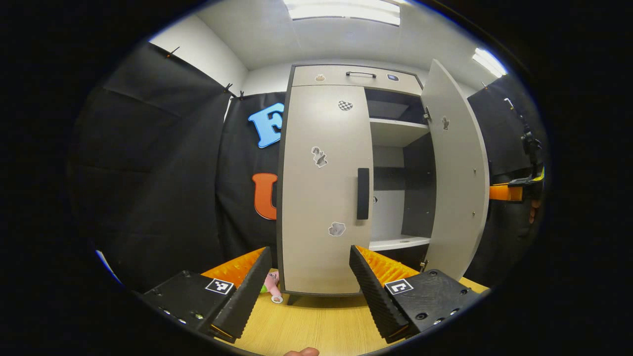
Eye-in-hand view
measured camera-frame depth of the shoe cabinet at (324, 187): 39.4 centimetres
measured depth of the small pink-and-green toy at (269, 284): 49.2 centimetres
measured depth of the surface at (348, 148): 39.8 centimetres
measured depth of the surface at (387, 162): 63.5 centimetres
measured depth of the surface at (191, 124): 57.5 centimetres
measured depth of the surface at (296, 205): 39.4 centimetres
